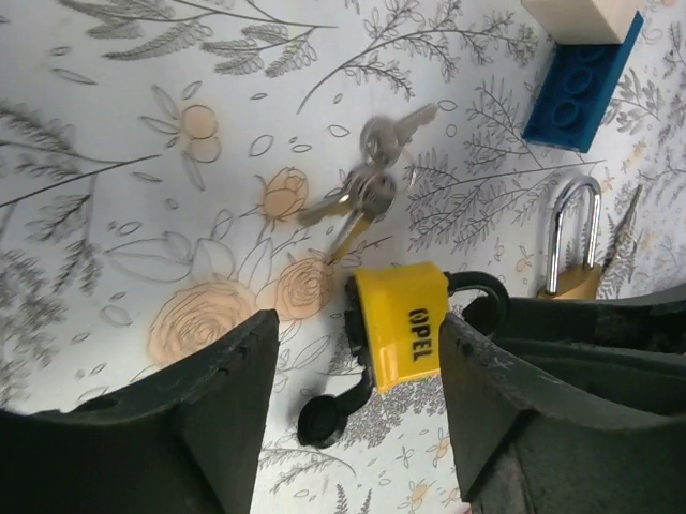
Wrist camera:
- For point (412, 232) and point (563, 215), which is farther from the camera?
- Point (563, 215)
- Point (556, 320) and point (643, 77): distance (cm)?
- ~19.0 centimeters
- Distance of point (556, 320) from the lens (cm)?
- ~19.3 centimeters
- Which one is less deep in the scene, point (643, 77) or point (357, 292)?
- Point (357, 292)
